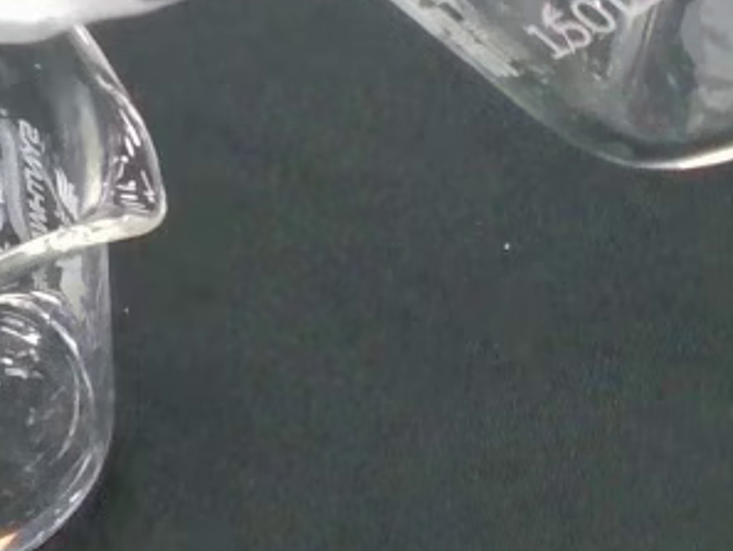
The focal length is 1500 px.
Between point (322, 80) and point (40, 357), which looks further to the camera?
point (322, 80)

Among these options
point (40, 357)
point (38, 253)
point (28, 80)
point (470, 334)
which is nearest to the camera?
point (38, 253)

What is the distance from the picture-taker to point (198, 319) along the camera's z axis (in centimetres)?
30.8

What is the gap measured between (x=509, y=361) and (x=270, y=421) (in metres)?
0.052

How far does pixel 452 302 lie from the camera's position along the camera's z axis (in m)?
0.320

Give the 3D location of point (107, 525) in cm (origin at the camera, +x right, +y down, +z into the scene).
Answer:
(-4.8, 4.7, 28.0)

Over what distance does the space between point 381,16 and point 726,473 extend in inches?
5.25

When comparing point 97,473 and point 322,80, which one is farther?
point 322,80

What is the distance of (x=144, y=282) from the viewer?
1.019 feet

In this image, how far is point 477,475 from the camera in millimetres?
298

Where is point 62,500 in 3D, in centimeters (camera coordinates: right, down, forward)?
(-5.6, 4.1, 27.5)

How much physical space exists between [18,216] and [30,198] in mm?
10

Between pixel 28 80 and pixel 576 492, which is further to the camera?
pixel 576 492

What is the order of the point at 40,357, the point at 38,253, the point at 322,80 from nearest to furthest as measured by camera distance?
the point at 38,253, the point at 40,357, the point at 322,80

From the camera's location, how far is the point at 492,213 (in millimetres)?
334

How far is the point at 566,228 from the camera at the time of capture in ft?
1.099

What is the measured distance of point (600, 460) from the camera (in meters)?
0.304

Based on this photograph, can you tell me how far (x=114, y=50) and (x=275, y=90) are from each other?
1.52 inches

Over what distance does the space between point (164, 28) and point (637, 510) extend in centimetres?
15.2

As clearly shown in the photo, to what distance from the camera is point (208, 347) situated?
30.5cm

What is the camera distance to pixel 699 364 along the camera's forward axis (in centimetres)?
32.0

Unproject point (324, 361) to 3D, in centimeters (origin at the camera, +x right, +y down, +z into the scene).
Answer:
(-0.9, 1.8, 30.7)

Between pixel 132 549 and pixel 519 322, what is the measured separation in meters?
0.095
